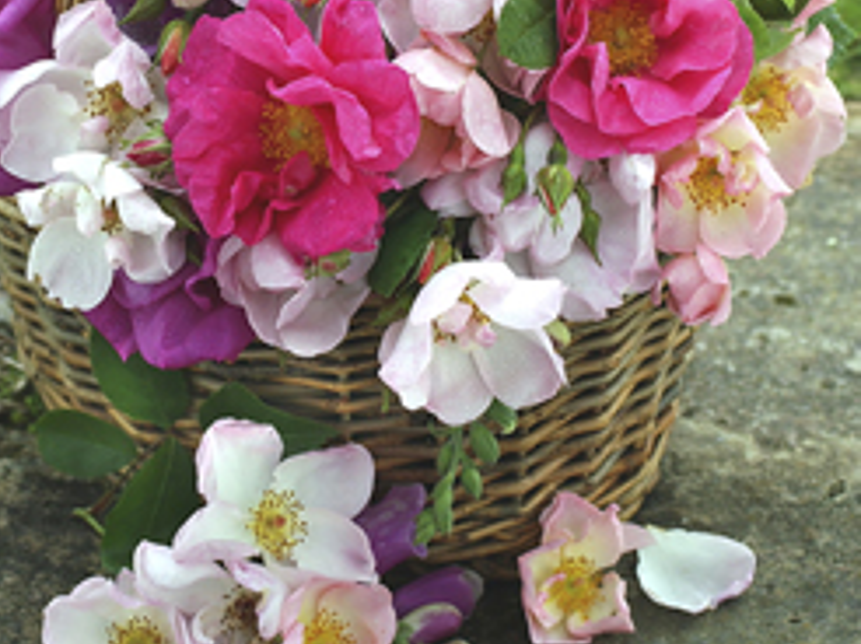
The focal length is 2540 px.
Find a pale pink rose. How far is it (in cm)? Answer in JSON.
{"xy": [278, 505], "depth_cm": 76.9}
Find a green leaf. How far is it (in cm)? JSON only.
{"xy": [264, 418], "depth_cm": 78.2}
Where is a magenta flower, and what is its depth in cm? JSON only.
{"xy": [292, 124], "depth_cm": 74.2}
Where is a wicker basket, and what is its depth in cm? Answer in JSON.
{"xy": [348, 383], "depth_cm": 77.9}
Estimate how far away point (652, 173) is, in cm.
75.4
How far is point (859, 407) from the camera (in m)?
0.933
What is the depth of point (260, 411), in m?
0.781
